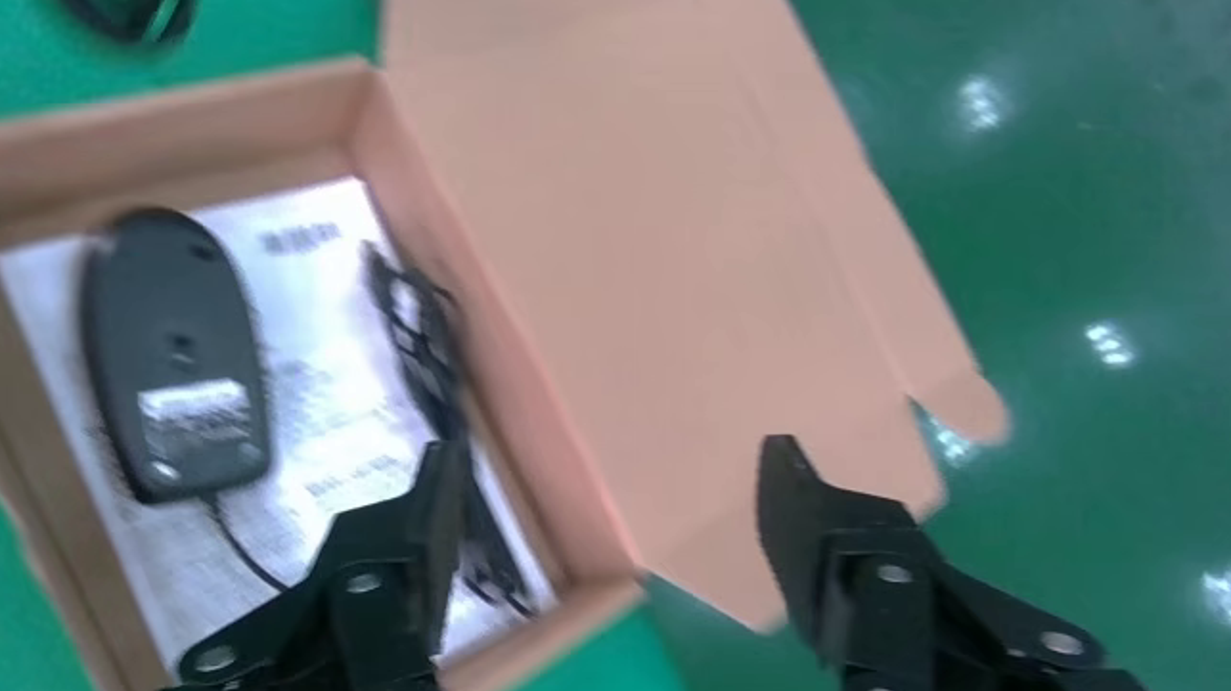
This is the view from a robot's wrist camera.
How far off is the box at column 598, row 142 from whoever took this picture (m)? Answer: 0.370 m
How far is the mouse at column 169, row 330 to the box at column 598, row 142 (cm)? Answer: 19.6 cm
